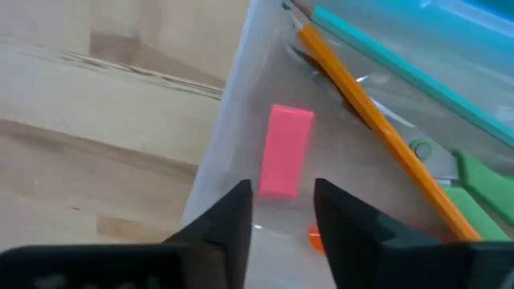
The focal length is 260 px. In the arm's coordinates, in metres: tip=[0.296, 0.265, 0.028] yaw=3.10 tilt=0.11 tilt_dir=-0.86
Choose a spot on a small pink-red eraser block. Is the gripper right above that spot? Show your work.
Small pink-red eraser block: pixel (290, 127)
Going straight down, the gripper lands at: (286, 172)
Offset right in the image ≈ 0.001 m
Offset up in the image ≈ 0.022 m
Image right, in the arm's axes = (cos(yaw), sin(yaw)) = (cos(3.10), sin(3.10)) = (-0.999, 0.042)
Image up, in the arm's axes = (-sin(yaw), cos(yaw)) = (-0.042, -0.999)
Move = offset right × image right + offset up × image up = 0.001 × (-0.999, 0.042) + 0.022 × (-0.042, -0.999) = (-0.002, -0.022) m
Target = tip + move = (0.296, 0.265) + (-0.002, -0.022) = (0.294, 0.243) m
Length of the move = √((-0.002)² + (-0.022)²) = 0.022 m
Lined up (within 0.02 m)? 0.022 ≥ 0.02, so no
